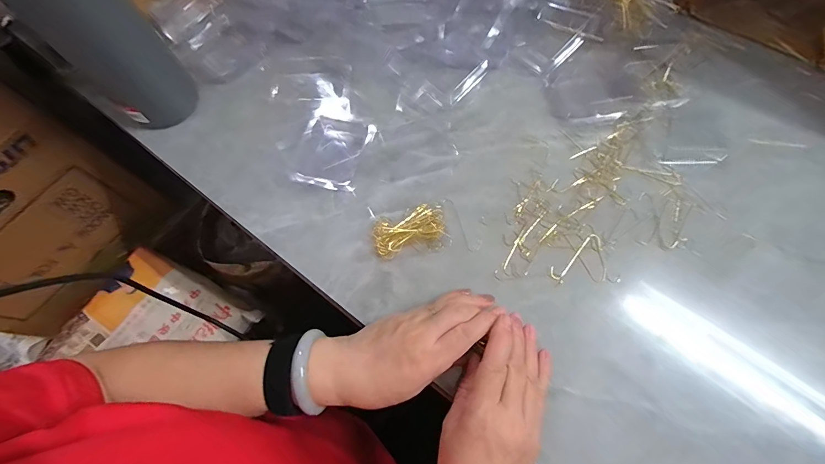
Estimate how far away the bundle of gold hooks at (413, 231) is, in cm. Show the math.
Opposite edges: (371, 240), (444, 221)
True size ~ 7.6 cm
Apparent size = sqrt((444 - 371)**2 + (240 - 221)**2) = 75 px
Focal length ~ 380 px
Distance = focal length * true size / apparent size = 380 * 7.6 / 75 = 38.5 cm
